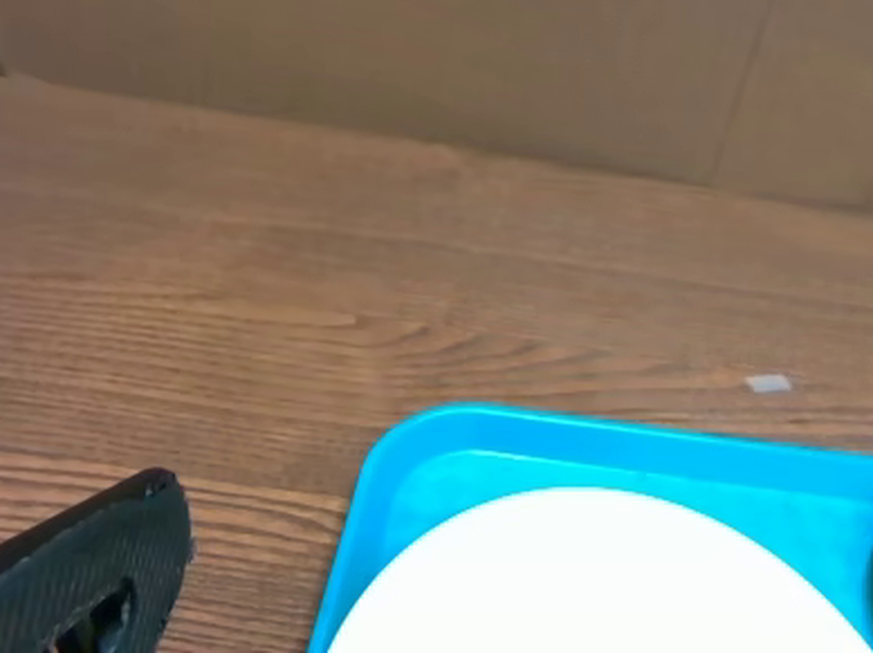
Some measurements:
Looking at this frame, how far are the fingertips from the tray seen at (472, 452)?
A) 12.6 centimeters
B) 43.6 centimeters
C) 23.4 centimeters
C
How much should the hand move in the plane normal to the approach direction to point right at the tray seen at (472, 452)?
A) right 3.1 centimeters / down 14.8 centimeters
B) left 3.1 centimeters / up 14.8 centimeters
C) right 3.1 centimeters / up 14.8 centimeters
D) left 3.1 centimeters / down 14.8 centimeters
D
